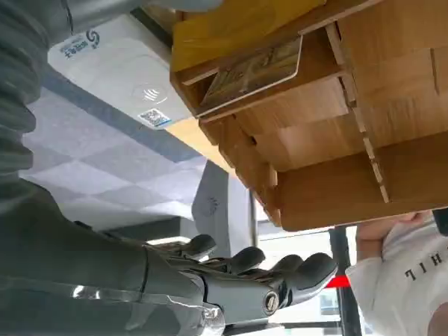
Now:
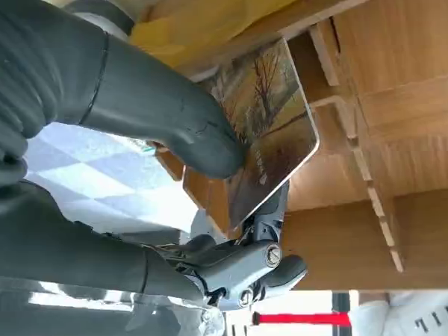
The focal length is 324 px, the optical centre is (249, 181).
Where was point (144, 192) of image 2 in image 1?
[142, 184]
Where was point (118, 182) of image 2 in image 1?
[115, 176]
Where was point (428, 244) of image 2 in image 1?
[407, 183]
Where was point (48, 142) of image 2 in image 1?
[43, 143]
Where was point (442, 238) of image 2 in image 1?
[417, 177]
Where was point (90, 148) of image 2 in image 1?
[85, 145]
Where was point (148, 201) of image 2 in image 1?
[147, 192]
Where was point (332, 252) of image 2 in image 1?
[331, 199]
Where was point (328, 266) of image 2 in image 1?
[329, 211]
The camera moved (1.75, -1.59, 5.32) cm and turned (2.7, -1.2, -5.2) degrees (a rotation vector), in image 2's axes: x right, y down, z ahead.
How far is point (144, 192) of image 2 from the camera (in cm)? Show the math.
Same point in image 1: (142, 184)
Lens distortion: small
With the camera's turn undone = (142, 184) rotated by (-2.7, 1.2, 5.2) degrees = (149, 190)
Parallax in x = 149 - 144 = 5 px, too small to triangulate
Depth ≈ 238.1 cm
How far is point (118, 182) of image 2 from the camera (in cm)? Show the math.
Same point in image 1: (115, 176)
Lens distortion: small
With the camera's turn undone = (115, 176) rotated by (-2.7, 1.2, 5.2) degrees = (123, 180)
Parallax in x = 123 - 118 = 5 px, too small to triangulate
Depth ≈ 224.5 cm
